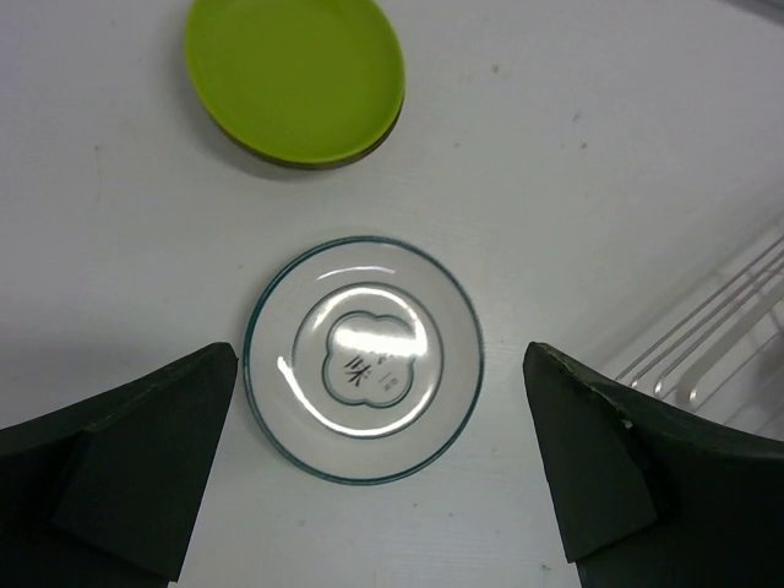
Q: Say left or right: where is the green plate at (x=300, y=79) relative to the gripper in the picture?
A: Left
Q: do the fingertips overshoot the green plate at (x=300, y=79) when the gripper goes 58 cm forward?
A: Yes
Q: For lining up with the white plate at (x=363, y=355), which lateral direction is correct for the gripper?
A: Left
